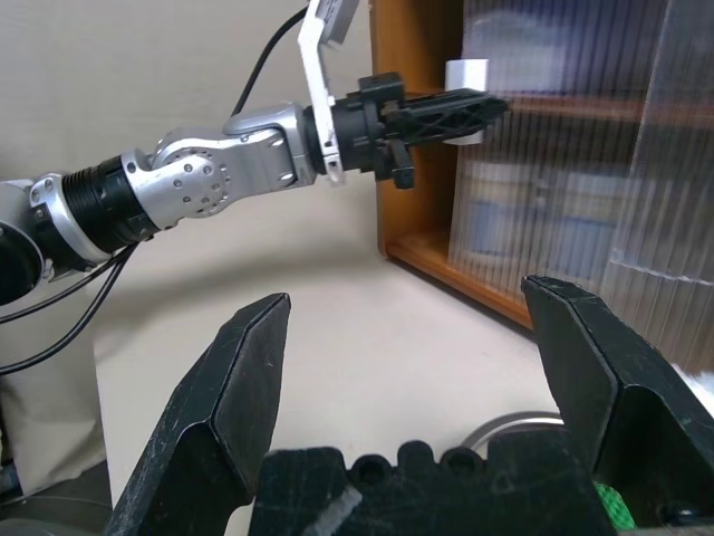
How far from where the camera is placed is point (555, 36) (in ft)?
0.785

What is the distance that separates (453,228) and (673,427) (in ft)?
0.939

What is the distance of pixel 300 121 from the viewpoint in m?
0.272

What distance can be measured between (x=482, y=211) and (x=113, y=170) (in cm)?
24.1

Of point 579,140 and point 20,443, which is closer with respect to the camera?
point 579,140

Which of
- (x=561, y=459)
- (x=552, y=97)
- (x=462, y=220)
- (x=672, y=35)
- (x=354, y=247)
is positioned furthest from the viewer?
(x=354, y=247)

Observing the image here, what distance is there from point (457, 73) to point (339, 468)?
29.1cm

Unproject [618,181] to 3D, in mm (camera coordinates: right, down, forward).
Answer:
(132, -42, 218)

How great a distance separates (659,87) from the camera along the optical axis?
19.0 cm

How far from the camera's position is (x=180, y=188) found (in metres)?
0.272

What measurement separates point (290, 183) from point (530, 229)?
0.156 metres

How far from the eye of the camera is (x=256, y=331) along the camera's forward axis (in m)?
0.087

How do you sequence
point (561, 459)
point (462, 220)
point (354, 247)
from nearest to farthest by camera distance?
point (561, 459), point (462, 220), point (354, 247)

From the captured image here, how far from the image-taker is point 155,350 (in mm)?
285

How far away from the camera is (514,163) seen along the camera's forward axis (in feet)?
0.904

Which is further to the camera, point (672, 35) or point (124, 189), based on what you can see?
point (124, 189)

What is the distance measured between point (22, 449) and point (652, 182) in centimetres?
135.6

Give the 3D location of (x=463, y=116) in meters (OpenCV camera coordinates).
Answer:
(0.065, -0.089, 0.261)

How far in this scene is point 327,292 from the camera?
0.370 metres

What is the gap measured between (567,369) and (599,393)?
1.3cm

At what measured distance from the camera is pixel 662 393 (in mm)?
63

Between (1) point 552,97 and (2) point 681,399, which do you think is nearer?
(2) point 681,399

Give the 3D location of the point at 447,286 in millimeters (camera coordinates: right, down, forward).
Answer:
(82, 17, 383)
